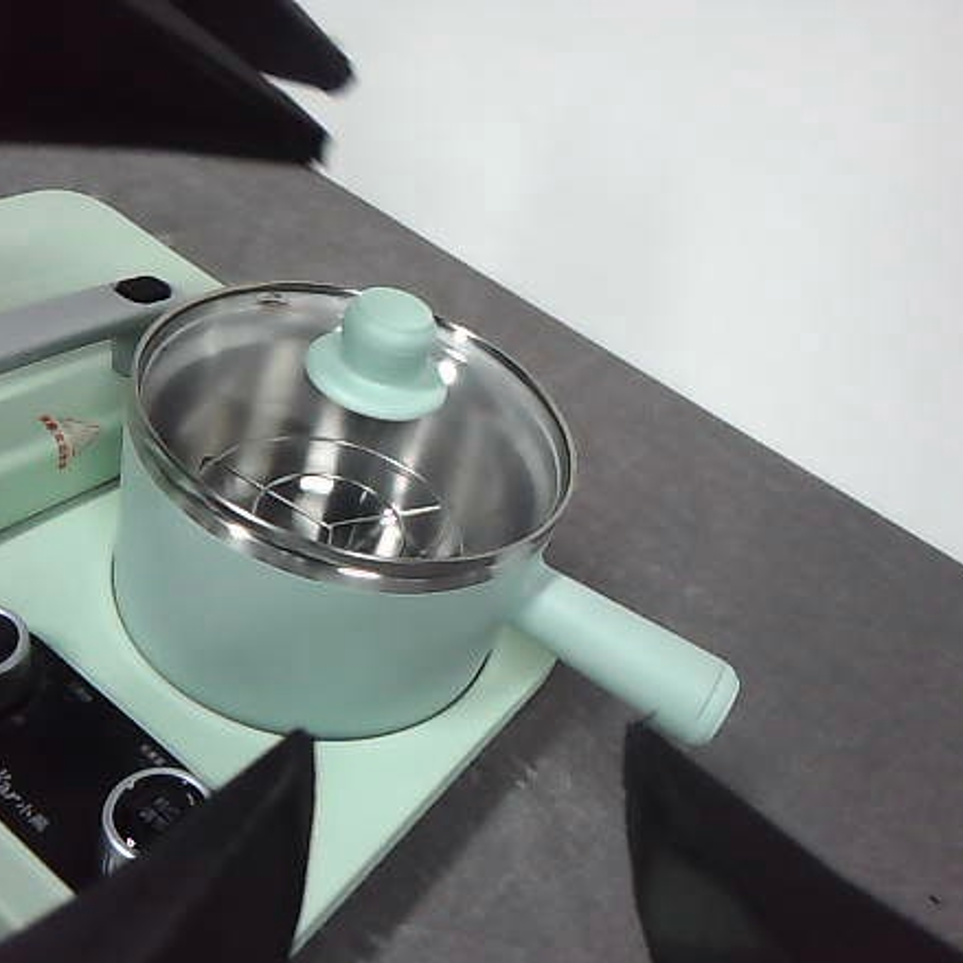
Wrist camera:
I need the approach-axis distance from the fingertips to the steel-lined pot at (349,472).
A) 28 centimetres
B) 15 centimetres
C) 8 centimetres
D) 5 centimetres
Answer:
A) 28 centimetres
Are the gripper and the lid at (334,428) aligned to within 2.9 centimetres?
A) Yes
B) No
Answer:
B) No
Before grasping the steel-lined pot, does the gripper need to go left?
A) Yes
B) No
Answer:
A) Yes
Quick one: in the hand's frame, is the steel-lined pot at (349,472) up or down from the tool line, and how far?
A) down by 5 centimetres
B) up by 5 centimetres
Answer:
A) down by 5 centimetres
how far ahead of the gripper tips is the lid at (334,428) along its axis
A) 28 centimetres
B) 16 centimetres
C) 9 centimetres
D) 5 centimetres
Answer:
A) 28 centimetres
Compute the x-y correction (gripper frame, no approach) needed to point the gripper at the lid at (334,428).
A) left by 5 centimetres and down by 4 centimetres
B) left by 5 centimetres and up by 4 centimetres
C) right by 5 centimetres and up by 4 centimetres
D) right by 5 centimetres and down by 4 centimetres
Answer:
A) left by 5 centimetres and down by 4 centimetres
